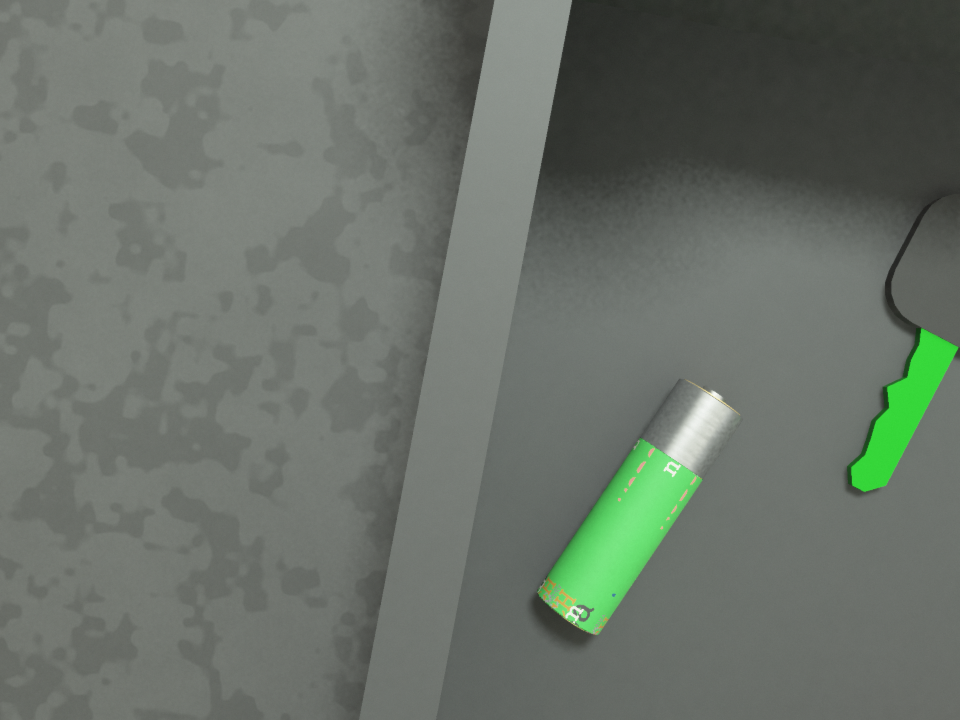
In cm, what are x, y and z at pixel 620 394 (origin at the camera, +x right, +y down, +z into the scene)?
(2.8, 0.7, 22.1)

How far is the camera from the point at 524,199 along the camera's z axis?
0.149m

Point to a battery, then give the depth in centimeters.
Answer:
[639, 505], 20.7 centimeters

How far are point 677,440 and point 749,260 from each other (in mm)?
41

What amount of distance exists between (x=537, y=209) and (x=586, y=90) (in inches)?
1.00

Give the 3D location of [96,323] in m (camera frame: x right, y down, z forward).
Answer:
(-0.077, -0.007, 0.224)

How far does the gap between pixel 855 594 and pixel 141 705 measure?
145 mm

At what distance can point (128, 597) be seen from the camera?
0.737 feet

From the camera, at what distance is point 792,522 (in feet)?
0.726

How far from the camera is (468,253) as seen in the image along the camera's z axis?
149 mm

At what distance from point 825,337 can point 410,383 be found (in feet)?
0.272

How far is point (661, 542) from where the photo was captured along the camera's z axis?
0.221 meters

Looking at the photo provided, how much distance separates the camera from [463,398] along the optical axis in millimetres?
149

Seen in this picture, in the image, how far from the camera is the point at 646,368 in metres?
0.221

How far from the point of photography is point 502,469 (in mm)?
221
